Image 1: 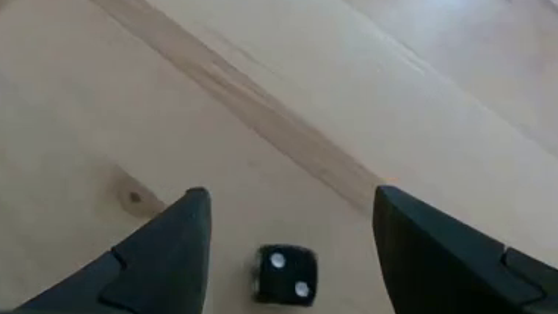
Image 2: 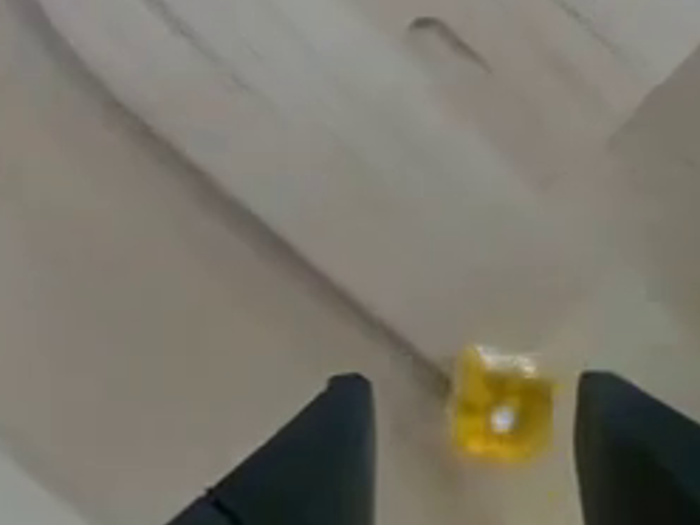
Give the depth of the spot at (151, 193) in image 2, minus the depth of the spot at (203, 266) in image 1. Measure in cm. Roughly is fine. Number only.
5

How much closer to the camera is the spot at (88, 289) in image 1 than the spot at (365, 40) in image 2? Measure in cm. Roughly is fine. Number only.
7

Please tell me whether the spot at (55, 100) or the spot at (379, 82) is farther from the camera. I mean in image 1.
spot at (379, 82)

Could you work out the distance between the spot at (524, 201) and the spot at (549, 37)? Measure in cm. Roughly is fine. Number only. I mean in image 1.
6

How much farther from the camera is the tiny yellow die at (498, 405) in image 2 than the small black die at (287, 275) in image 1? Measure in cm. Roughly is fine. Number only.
3

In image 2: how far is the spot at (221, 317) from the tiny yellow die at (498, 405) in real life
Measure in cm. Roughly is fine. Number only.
4

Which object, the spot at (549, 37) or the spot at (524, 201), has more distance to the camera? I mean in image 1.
spot at (549, 37)

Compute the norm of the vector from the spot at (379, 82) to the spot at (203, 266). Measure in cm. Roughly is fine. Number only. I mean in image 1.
8

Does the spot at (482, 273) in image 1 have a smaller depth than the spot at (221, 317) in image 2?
Yes.

